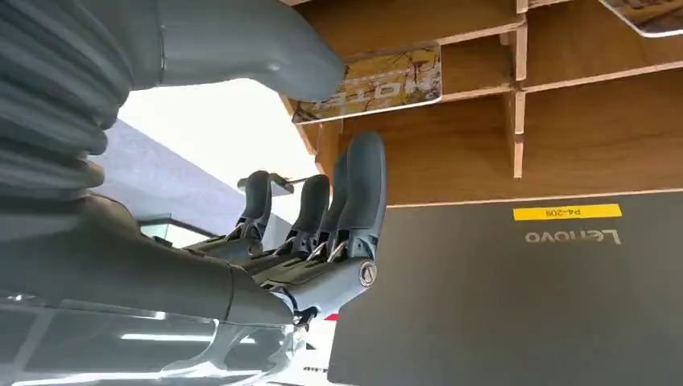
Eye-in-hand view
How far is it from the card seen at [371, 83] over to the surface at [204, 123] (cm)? 30.4
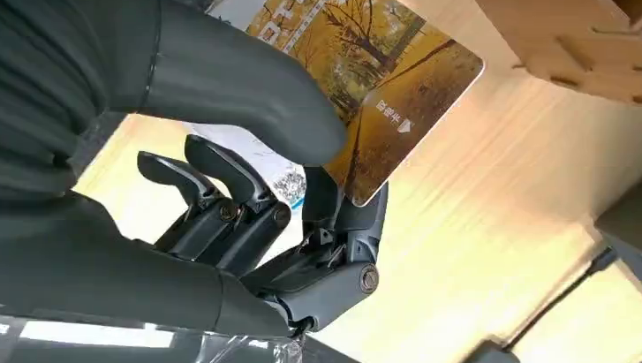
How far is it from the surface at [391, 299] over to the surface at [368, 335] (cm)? 4.6
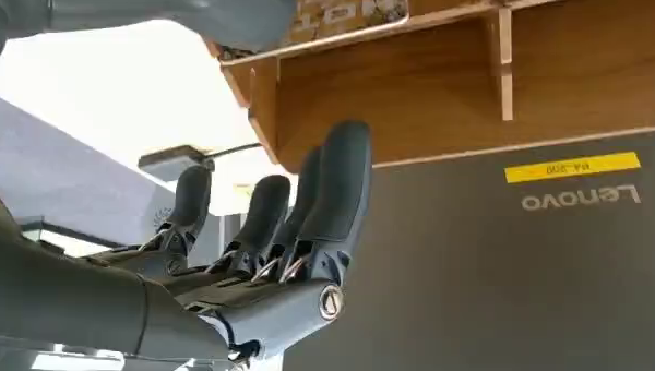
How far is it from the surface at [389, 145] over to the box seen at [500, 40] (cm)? 5.9
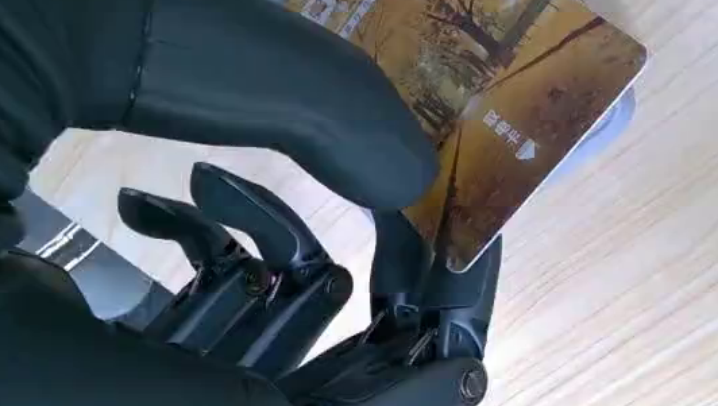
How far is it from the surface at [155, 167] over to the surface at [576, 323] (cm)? 17.1
